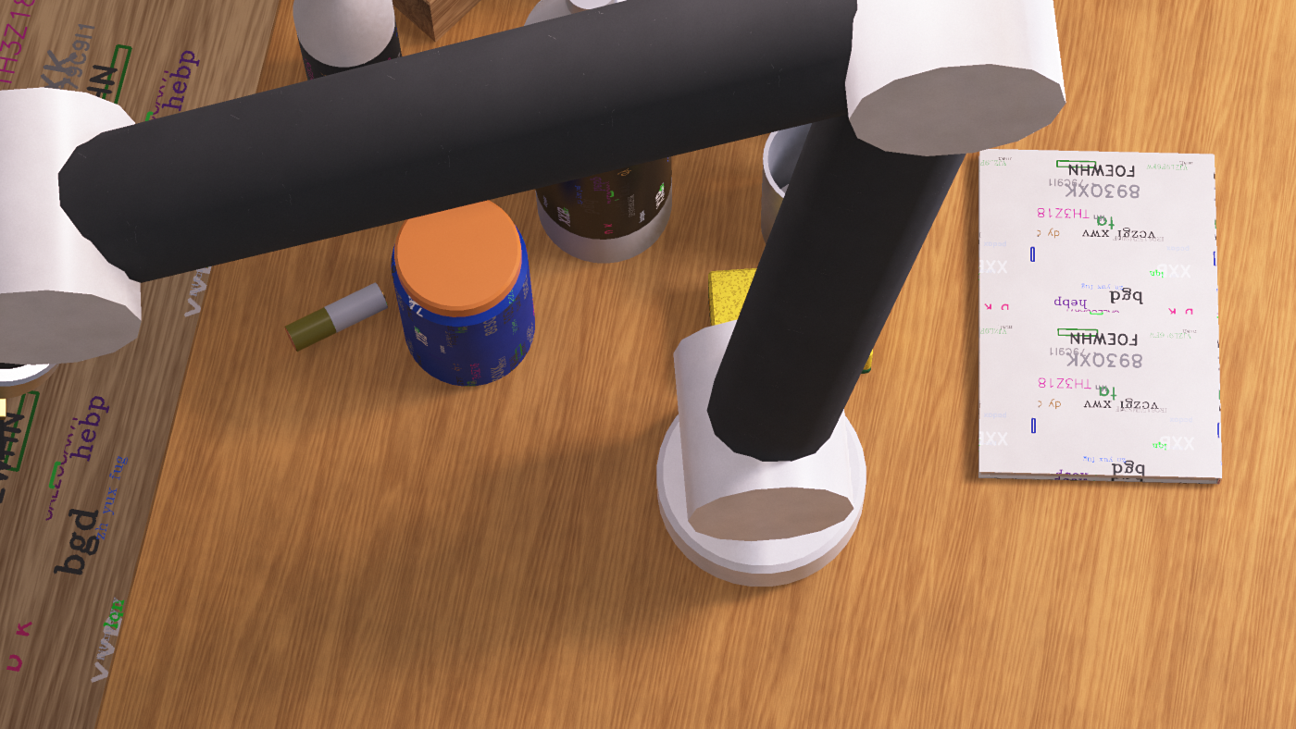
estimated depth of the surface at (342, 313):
2.40 m
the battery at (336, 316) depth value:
2.40 m
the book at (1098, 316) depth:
2.39 m
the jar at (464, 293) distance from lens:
2.28 m
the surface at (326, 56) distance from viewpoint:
2.34 m
